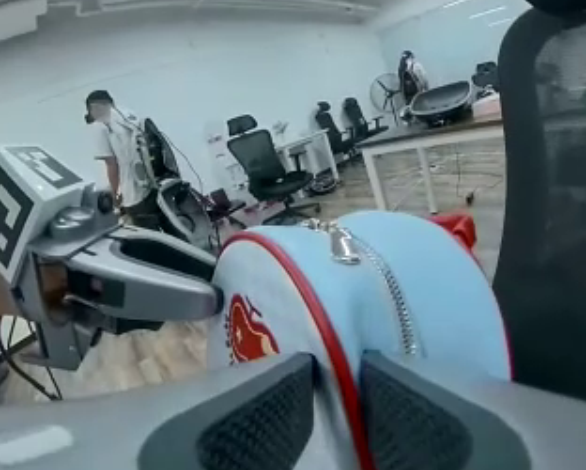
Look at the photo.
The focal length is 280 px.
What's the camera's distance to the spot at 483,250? Maybe 56.5 in.
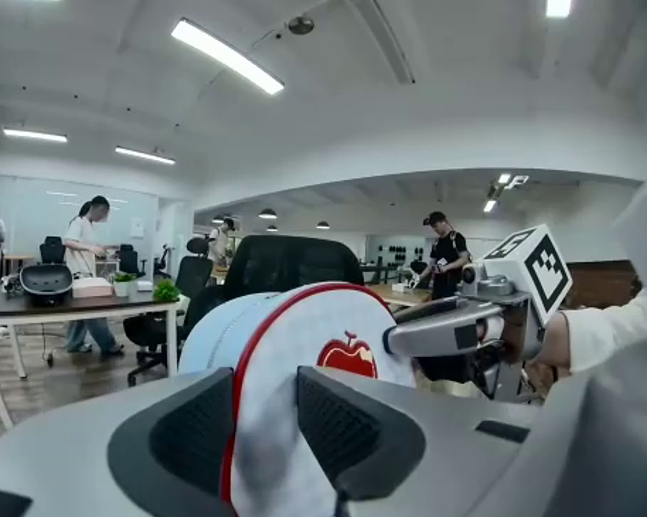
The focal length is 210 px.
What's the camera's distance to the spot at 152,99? Maybe 97.7 in.
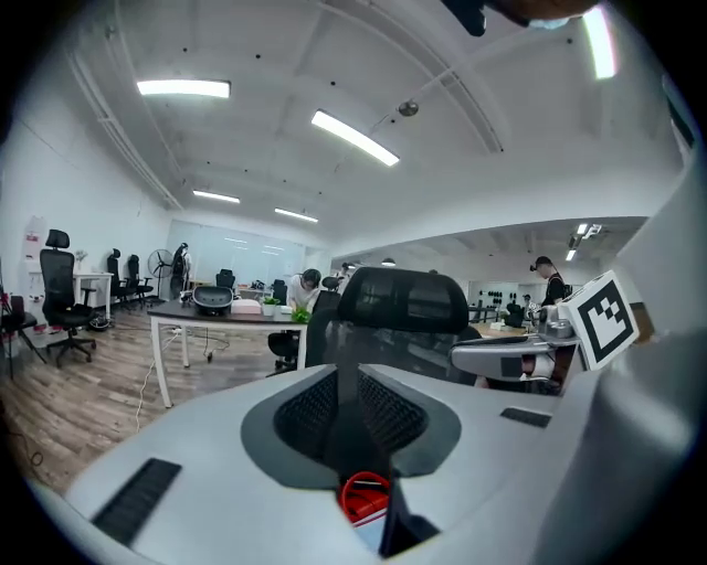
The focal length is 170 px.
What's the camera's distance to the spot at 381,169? Maybe 125.5 in.
